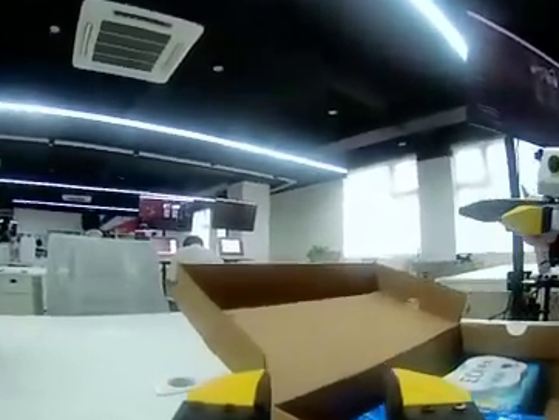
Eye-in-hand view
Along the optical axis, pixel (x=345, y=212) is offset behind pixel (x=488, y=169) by 5.3 feet.
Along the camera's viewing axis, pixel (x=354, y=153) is 17.3 feet out.
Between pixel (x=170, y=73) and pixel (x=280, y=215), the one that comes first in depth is pixel (x=170, y=73).
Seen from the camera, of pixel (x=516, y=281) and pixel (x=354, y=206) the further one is pixel (x=354, y=206).
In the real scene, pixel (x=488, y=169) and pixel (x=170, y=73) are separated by 14.0 feet, point to point.
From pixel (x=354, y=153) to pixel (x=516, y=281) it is 15.4 feet.
